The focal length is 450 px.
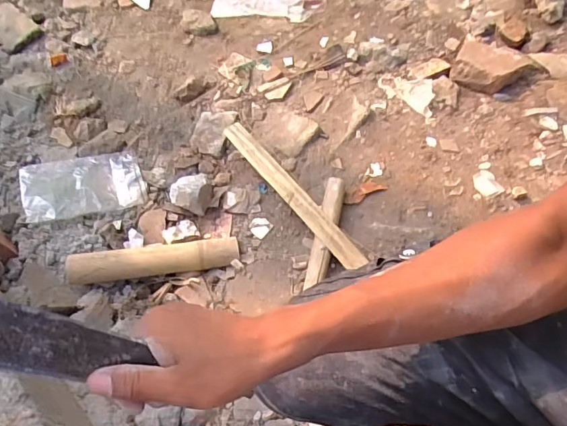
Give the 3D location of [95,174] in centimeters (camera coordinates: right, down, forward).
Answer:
(-36.8, -7.4, 88.1)

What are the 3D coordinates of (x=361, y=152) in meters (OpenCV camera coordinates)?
(0.157, -0.120, 0.901)

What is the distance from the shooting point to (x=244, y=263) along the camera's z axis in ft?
2.600

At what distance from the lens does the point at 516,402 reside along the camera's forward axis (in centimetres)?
38.1

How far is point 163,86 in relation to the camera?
1.051 metres

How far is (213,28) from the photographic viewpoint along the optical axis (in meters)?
1.178

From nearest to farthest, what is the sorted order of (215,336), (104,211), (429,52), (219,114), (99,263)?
1. (215,336)
2. (99,263)
3. (104,211)
4. (219,114)
5. (429,52)

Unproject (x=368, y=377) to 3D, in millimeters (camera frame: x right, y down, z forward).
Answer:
(78, 151, 415)

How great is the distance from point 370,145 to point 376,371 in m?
0.576

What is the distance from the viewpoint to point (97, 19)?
4.036 feet

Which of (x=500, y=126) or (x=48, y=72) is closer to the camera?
(x=500, y=126)

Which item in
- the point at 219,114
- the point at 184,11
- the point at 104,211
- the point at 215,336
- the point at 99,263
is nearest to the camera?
the point at 215,336

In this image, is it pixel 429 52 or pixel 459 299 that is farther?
pixel 429 52

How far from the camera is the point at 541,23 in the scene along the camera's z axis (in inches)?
43.31

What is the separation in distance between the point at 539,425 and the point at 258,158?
60.4 centimetres

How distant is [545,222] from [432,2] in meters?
1.062

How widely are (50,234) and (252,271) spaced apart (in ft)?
1.197

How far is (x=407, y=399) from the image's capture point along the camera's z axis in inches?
16.30

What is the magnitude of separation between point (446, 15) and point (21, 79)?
1.065 metres

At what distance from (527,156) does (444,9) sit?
0.526 meters

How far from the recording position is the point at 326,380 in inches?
16.55

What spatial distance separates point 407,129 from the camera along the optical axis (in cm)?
93.4

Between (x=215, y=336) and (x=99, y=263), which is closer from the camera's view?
(x=215, y=336)
